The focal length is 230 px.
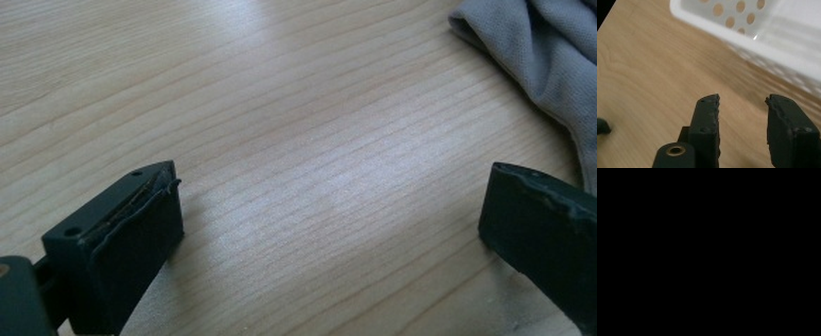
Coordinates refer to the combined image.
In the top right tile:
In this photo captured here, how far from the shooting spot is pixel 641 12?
332 mm

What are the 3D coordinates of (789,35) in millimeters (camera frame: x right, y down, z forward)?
(62, -37, 176)

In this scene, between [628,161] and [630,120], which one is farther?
[630,120]

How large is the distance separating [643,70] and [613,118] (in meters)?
0.068

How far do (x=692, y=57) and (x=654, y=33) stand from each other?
85 millimetres

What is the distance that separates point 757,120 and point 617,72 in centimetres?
21.9

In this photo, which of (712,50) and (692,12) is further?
(712,50)

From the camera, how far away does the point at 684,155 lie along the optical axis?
0.218ft

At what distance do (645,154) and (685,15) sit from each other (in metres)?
0.149

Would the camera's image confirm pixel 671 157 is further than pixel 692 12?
No

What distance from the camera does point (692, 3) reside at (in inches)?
5.96

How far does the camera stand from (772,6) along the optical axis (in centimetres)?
19.4

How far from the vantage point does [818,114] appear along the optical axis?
0.142 m

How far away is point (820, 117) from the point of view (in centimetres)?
14.0

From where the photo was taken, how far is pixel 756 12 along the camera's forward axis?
187mm

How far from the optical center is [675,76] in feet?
0.787

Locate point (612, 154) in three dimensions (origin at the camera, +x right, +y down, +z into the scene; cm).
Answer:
(-10.7, 7.9, 25.9)
